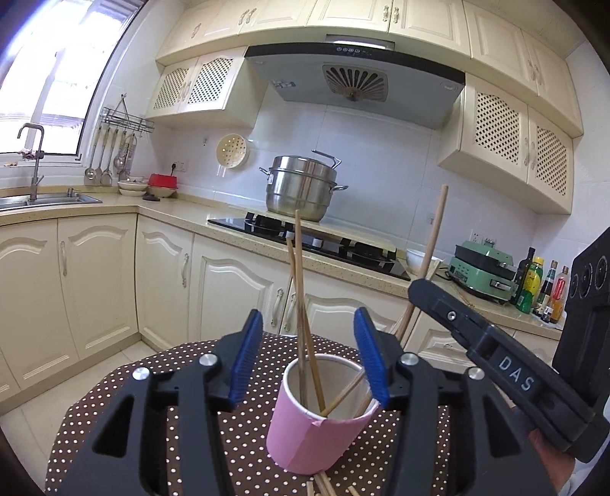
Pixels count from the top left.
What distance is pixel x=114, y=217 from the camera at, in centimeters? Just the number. 78.0
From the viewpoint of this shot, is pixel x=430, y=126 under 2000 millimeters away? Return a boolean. True
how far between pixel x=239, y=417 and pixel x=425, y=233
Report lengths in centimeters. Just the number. 120.7
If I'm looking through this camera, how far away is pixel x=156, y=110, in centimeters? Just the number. 109.7
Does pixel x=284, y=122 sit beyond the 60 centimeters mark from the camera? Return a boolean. True
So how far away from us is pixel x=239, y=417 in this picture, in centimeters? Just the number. 22.2
